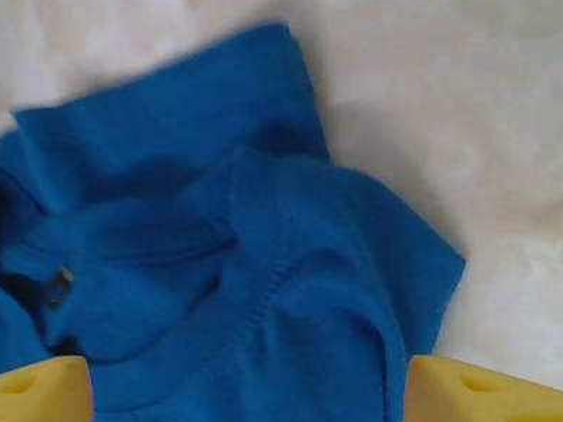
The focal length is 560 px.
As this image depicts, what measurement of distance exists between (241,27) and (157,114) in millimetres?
46

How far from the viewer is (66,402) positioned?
81mm

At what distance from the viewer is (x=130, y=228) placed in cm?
18.9

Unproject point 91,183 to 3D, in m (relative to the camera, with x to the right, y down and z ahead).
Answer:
(-0.075, -0.011, 0.217)

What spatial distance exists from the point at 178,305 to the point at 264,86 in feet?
0.249

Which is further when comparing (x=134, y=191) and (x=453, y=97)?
(x=134, y=191)

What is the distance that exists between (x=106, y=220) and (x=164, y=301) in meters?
0.038

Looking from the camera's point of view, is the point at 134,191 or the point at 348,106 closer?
the point at 348,106

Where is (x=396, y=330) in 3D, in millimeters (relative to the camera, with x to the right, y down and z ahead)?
(29, 30, 147)

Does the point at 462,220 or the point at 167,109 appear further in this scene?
the point at 167,109

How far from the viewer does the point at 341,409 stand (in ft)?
0.503

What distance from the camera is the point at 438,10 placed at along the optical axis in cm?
16.2

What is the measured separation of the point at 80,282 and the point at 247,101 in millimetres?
85

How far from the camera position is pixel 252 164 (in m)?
0.165

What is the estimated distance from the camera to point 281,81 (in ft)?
0.588

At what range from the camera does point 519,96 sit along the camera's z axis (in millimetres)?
152

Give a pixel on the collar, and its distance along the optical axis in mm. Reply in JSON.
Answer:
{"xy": [217, 310], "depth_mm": 169}

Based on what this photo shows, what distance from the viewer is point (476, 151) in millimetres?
158
